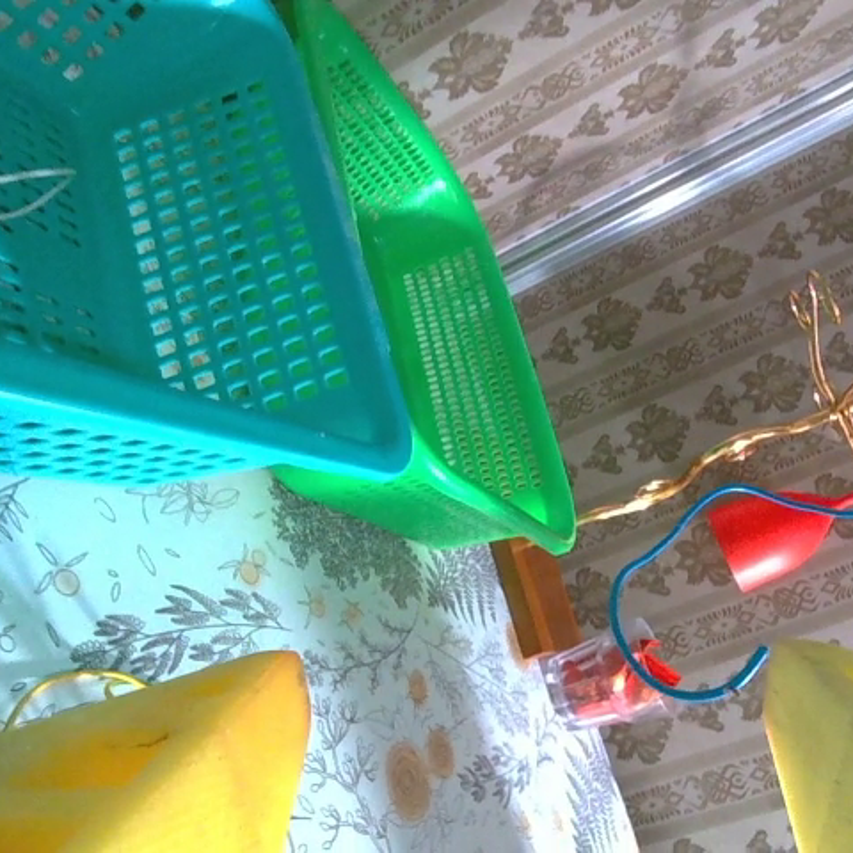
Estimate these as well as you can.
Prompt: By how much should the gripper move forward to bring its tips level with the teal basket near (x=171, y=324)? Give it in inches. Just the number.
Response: 8.6

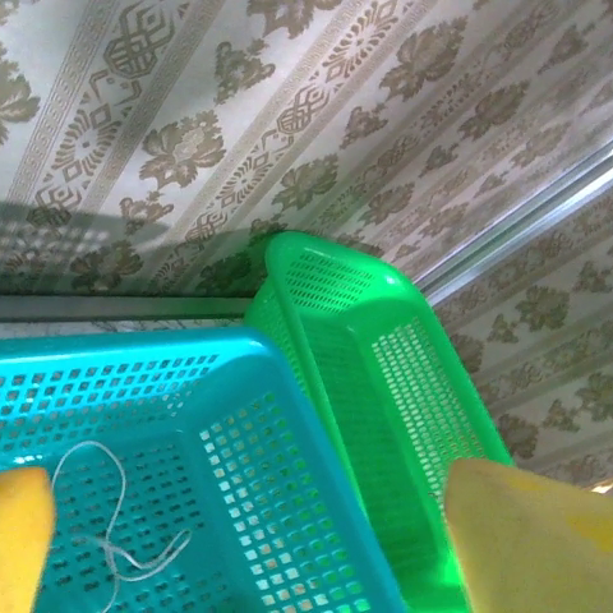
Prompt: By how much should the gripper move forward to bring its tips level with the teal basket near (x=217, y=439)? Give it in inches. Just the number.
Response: 9.5

